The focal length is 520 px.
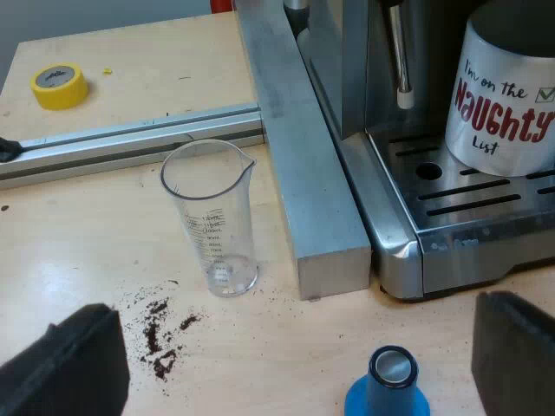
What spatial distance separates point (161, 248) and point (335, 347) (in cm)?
16.5

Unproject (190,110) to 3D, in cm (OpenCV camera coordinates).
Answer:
(-9.8, -11.6, 55.1)

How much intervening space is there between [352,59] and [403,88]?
0.150ft

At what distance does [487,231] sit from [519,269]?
0.207 feet

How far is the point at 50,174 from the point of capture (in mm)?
491

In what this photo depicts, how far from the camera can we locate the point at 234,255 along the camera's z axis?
0.360 metres

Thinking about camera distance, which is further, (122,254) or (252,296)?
(122,254)

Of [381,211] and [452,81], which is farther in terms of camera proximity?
[452,81]

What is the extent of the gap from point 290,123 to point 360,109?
0.217 ft

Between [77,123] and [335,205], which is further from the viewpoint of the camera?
[77,123]

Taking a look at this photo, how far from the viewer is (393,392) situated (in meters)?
0.267

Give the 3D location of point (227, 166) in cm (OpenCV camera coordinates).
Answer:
(-3.8, -3.6, 34.9)

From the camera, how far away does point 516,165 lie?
367mm

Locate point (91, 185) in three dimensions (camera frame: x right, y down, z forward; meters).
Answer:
(-0.177, -0.032, 0.486)

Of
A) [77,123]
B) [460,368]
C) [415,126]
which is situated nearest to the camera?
[460,368]

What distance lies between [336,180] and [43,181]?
28.1 cm

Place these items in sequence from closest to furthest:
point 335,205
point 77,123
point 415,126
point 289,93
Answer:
point 335,205, point 415,126, point 289,93, point 77,123

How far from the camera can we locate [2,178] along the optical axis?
0.487 m

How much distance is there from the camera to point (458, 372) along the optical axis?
1.110ft

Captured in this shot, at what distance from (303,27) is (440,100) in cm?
21.6

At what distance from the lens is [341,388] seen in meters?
0.338

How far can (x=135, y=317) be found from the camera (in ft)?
1.269

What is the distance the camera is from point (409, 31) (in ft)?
1.198
